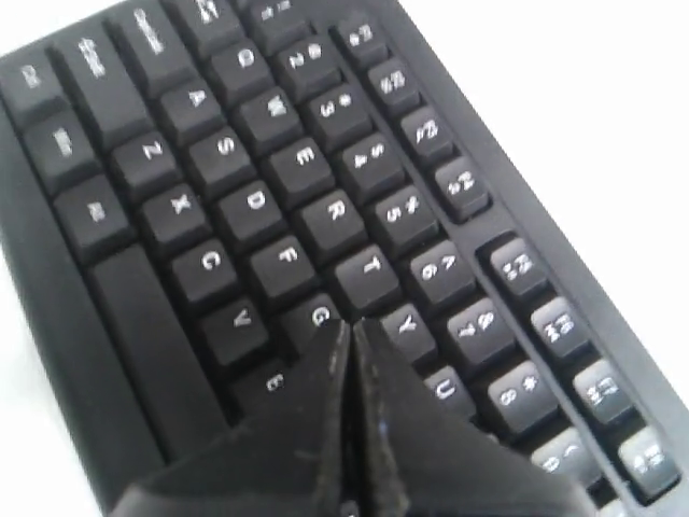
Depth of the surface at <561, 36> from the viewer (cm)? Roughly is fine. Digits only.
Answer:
19
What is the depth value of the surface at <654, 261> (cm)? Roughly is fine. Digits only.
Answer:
17
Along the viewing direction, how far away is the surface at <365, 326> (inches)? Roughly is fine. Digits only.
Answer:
4
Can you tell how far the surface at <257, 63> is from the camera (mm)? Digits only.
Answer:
163
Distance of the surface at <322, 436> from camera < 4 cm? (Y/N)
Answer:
N.
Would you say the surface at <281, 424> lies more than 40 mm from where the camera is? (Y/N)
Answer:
Y.
